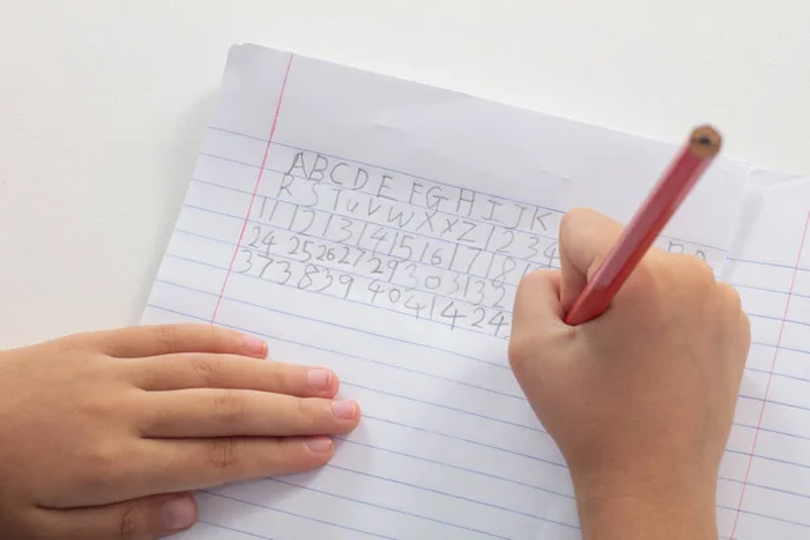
**Estimate depth: the red pencil @ column 647, row 224. [centimeters] Reply in plain English.**
Somewhere near 30.1 cm.

**Where along the depth axis is the point at column 60, row 405, counting from the camera? [centimeters] Reply in plain English.**
Its depth is about 38.3 cm.

**Compute the depth of the point at column 11, row 413 in camera coordinates. [centimeters] Reply in plain English.**
I'd estimate 38.0 cm.

**How far are the red pencil @ column 647, row 224 and the point at column 60, row 405 from each other? [centimeters] Reply in plain English.**
Close to 19.4 cm.

**The point at column 370, row 108 closer than 30 cm to the lens? Return a boolean.**
False

